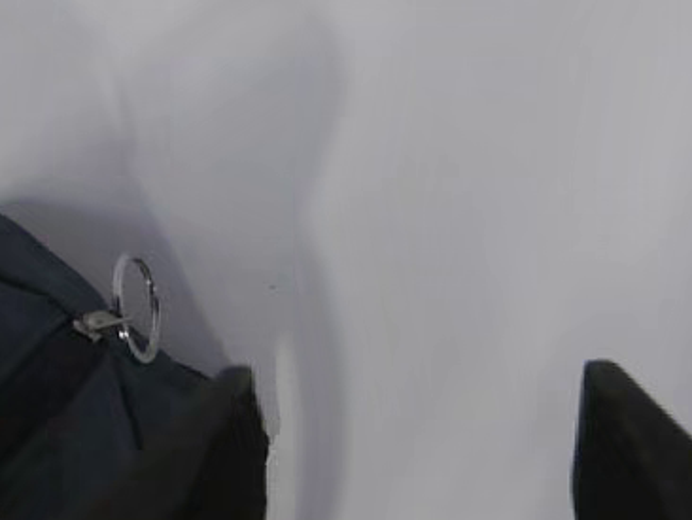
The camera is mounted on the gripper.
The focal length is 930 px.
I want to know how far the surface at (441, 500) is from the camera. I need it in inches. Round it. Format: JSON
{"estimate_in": 13}

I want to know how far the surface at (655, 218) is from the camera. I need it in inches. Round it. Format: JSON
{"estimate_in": 12}

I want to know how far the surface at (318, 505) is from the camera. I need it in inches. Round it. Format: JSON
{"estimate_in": 13}

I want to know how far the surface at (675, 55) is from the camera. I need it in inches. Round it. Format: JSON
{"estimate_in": 12}

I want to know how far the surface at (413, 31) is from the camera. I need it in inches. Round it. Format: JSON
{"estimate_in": 13}

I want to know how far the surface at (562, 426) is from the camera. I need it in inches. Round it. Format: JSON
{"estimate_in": 12}

